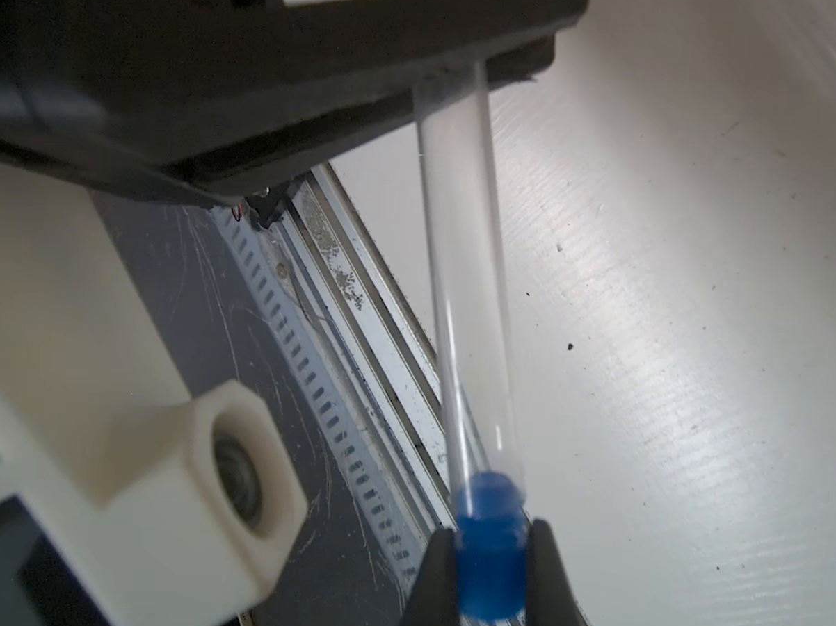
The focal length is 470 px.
- Determine the left-right offset of the test tube at pixel (501, 549) from the fingertips.
- Approximately 4 millimetres right.
- The test tube at pixel (501, 549): how far above or below the gripper axis, as the wrist camera sees it?
- Move 11 millimetres up.
